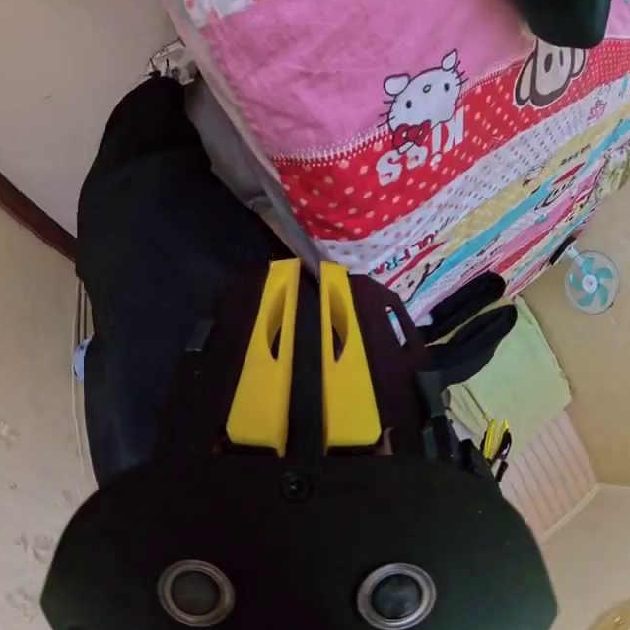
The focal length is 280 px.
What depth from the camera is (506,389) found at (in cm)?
222.3

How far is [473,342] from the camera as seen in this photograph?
2.448 feet

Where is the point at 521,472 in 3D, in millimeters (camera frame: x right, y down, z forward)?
(2076, 1694, 2179)

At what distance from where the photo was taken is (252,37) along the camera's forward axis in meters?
0.113

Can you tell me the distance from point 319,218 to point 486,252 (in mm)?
562

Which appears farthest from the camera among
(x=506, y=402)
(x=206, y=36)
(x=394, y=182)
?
(x=506, y=402)

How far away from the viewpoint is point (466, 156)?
0.873 ft

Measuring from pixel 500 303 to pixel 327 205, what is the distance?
0.764 m

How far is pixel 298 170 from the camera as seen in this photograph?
224mm

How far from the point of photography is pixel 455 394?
2.427m

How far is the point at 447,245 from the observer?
453 mm

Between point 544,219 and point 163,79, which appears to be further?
point 544,219

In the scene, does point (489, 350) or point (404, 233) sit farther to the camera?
point (489, 350)

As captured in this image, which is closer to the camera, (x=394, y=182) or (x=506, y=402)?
(x=394, y=182)

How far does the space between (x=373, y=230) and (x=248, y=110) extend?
18.6 centimetres

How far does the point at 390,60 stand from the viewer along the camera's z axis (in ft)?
0.462

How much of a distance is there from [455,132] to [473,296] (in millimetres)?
658

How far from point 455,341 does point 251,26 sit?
0.834 meters

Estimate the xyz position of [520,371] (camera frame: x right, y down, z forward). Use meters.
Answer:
(1.911, 0.592, 2.210)

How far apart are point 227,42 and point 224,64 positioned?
0.066ft

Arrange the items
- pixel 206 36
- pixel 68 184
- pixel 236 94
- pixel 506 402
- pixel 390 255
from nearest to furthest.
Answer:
pixel 206 36 → pixel 236 94 → pixel 390 255 → pixel 68 184 → pixel 506 402

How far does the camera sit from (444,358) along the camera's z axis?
0.759 metres

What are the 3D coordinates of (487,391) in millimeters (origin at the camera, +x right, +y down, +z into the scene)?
(1573, 752, 2266)
